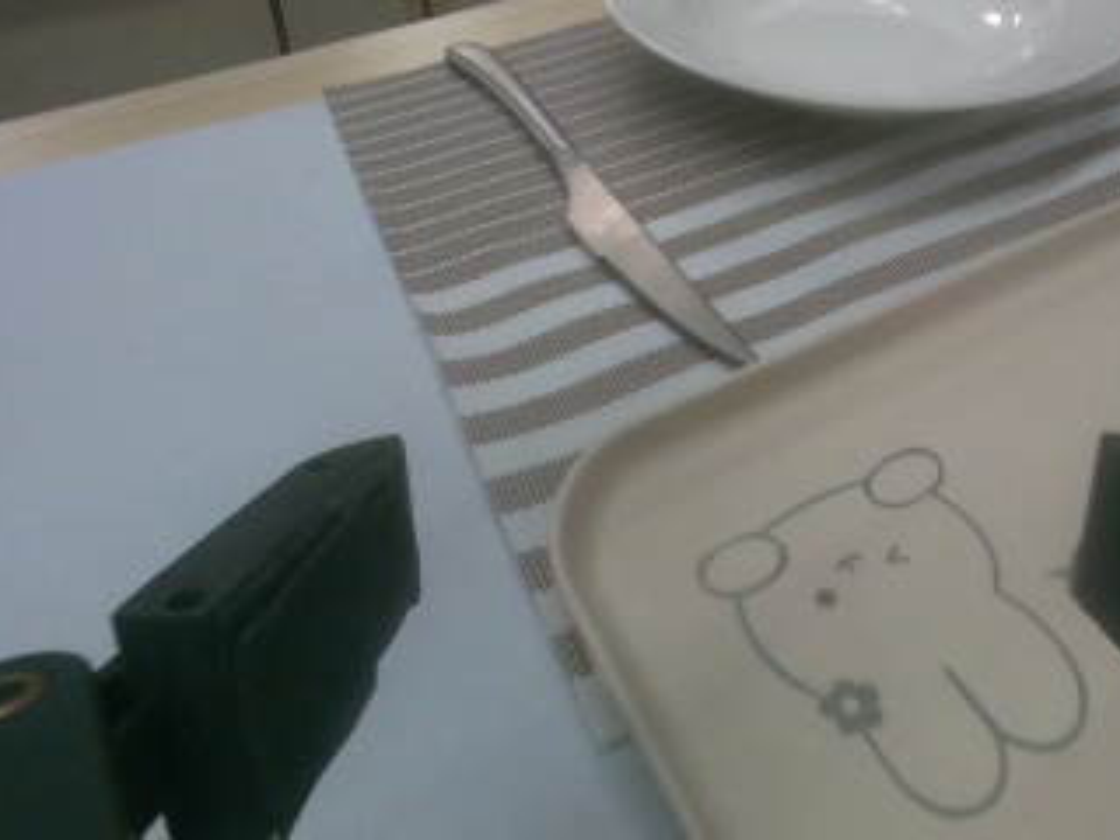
Q1. Suppose the image is cut down the middle and the two halves trade places. Would the white plate at (880, 57) then sit in the right-hand half?
A: no
B: yes
A1. A

Q2. Which way, left or right, should you tell someone standing behind the camera and facing the same way to turn so the striped placemat at (817, 211) is straight ahead?
A: left
B: right
A2. B

